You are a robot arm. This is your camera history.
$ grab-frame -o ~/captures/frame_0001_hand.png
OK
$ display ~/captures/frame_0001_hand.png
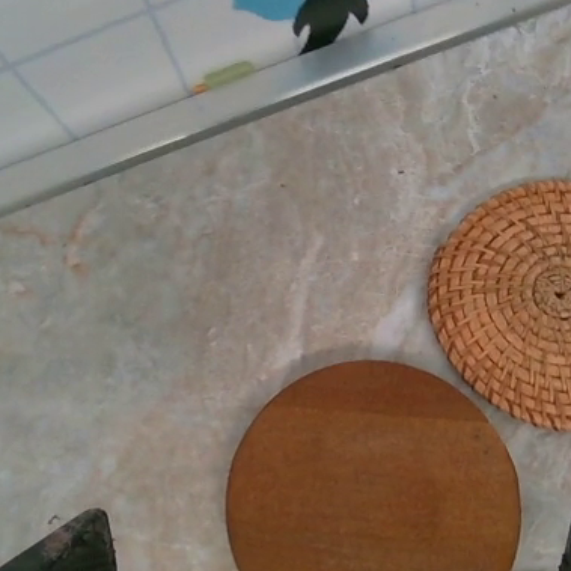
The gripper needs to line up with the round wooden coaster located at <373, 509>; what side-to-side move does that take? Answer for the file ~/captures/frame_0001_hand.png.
right: 1.4 cm

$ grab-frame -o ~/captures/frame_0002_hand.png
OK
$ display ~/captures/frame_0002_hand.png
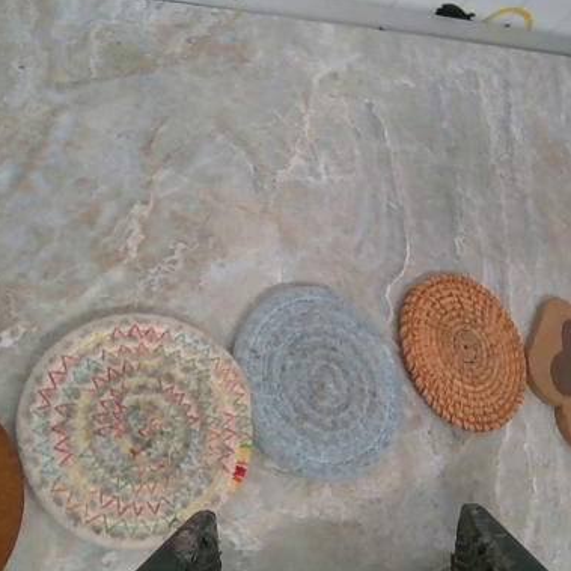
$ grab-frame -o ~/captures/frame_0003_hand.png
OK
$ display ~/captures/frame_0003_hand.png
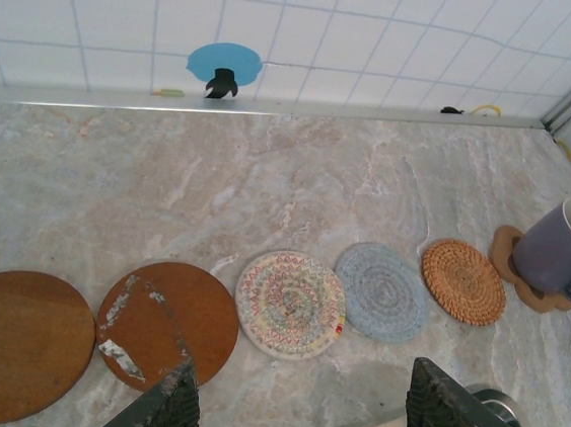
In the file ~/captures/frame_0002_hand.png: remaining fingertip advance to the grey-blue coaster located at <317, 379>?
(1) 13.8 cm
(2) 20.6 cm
(2) 20.6 cm

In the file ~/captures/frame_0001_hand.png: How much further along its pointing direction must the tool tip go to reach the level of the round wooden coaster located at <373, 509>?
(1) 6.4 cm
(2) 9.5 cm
(2) 9.5 cm

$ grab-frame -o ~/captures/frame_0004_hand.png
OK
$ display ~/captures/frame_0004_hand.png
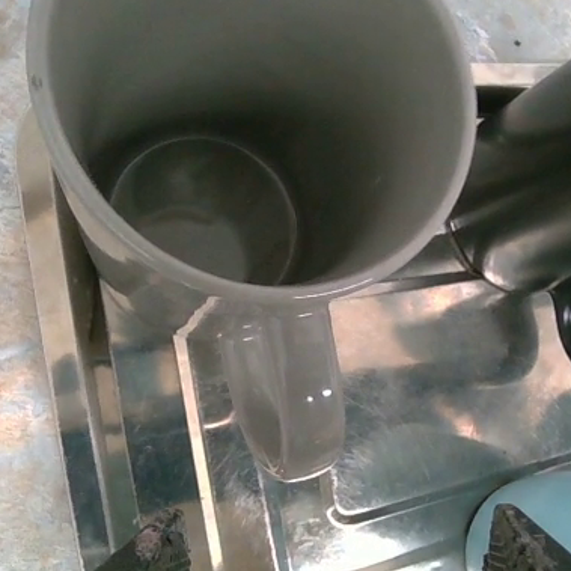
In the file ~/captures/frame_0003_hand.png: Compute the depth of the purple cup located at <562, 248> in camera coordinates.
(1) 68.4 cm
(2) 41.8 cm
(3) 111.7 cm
(2) 41.8 cm

